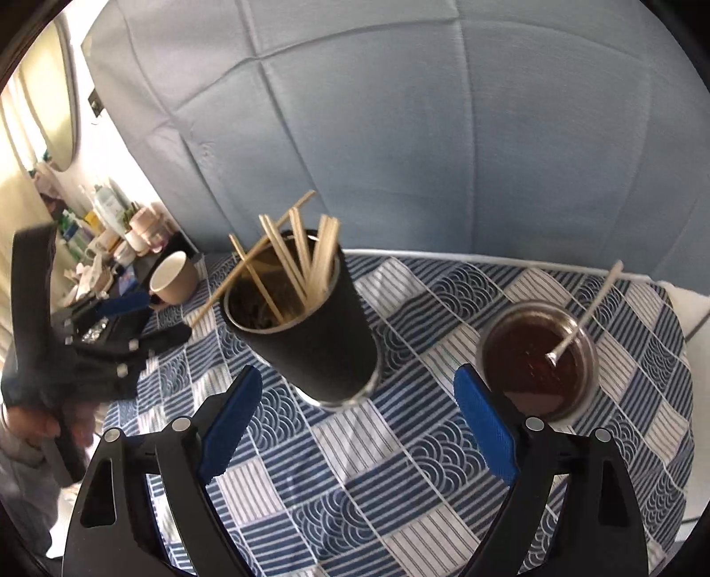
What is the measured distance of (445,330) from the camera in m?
0.312

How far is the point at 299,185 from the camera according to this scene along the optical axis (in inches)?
13.40

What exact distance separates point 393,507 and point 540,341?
23.5 centimetres

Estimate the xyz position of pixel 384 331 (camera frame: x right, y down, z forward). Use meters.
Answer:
(0.038, 0.045, 0.331)

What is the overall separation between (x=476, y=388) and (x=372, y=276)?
0.304m

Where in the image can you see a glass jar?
(537,360)

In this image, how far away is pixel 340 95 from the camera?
0.223 meters

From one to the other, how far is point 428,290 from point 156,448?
1.112 ft

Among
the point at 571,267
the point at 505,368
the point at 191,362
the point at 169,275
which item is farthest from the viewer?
the point at 169,275

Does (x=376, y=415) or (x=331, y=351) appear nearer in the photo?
(x=331, y=351)

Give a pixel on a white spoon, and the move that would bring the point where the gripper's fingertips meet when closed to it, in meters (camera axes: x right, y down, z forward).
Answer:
(586, 314), offset (0.257, -0.014, 0.092)

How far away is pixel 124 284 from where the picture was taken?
45.0 centimetres

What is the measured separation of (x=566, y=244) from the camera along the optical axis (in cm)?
27.8

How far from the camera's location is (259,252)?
0.748ft

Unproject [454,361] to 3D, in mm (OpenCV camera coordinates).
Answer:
(112, 75, 285)

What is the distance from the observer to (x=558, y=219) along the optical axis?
0.833ft

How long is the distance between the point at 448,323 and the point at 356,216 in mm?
186

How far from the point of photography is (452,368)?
0.920 ft

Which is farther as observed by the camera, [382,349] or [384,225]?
[384,225]
